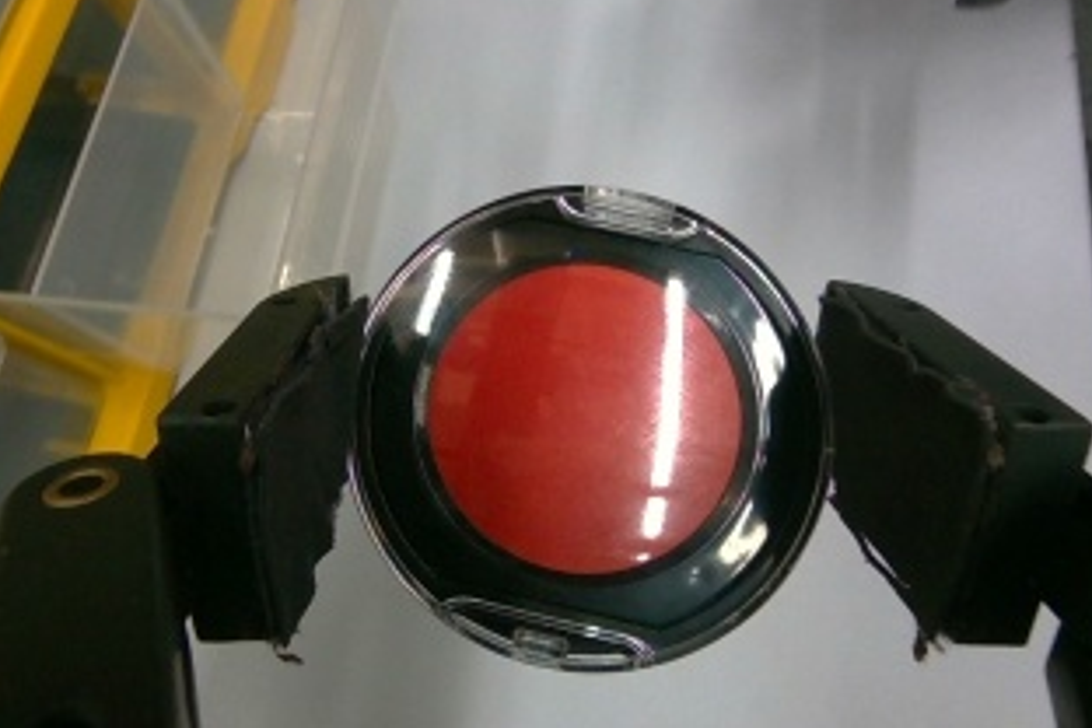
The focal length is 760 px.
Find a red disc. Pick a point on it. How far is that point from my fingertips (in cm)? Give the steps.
Where the fingertips would meet: at (579, 358), depth ≈ 11.4 cm
Red disc: at (582, 397), depth ≈ 8.9 cm
Ahead = object depth - fingertip depth = 8.9 - 11.4 = -2.5 cm
Right of the fingertips ≈ -0.2 cm
Down from the fingertips ≈ 0.3 cm
Total distance = √(ahead² + right² + down²) = √((-2.5)² + (-0.2)² + 0.3²) = 2.5 cm
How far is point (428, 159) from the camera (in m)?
0.324
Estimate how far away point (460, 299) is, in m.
0.093
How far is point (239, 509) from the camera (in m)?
0.067
